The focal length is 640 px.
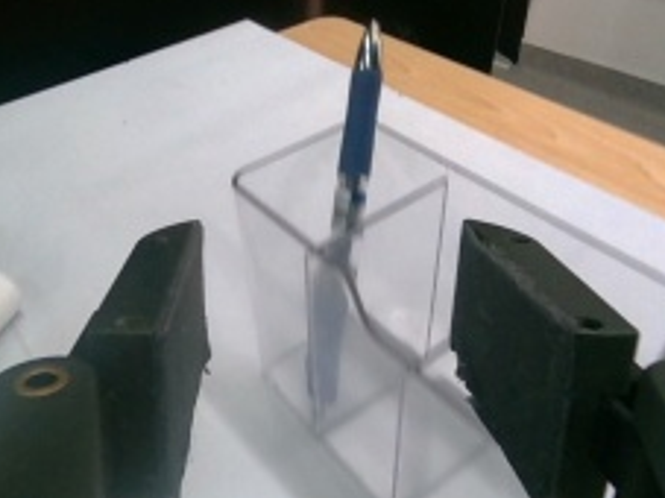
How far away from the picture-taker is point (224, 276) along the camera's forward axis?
0.320 meters

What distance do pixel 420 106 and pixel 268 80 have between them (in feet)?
0.390

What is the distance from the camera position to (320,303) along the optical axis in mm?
193

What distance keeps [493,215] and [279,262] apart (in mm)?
69

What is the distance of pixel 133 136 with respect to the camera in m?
0.426

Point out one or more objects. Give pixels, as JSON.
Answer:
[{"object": "clear organiser", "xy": [417, 370]}]

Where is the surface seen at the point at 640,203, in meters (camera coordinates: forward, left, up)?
(0.392, -0.180, 0.027)

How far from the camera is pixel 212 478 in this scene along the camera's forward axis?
0.775 feet

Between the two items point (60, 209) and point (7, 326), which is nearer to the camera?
point (7, 326)

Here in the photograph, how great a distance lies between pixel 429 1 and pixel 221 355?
1.302m

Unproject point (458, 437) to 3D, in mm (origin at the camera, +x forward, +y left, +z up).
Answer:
(169, -32, -49)

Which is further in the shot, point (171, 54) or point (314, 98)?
point (171, 54)

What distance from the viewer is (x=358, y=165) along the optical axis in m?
0.231

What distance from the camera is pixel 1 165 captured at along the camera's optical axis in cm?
40.3

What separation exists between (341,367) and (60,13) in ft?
3.753

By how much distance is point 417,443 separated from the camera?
187 millimetres

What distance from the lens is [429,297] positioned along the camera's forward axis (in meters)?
0.241

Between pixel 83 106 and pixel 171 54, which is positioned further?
pixel 171 54
